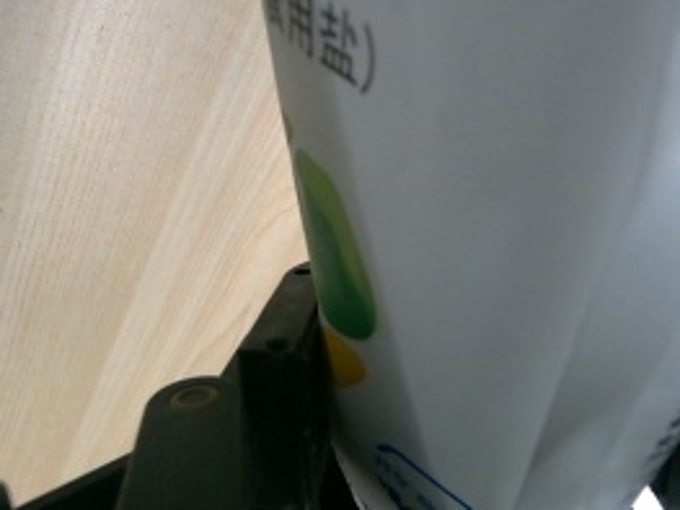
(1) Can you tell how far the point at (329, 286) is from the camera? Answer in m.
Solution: 0.071 meters.
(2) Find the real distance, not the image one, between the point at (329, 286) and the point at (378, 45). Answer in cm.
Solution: 3.2 centimeters.
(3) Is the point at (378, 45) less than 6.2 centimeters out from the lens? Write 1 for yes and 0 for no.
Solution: 1
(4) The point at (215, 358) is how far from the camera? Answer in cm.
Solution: 32.7 centimeters.
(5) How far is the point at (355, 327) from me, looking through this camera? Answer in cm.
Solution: 7.0 centimeters.
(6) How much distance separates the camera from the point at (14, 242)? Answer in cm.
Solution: 20.7 centimeters.
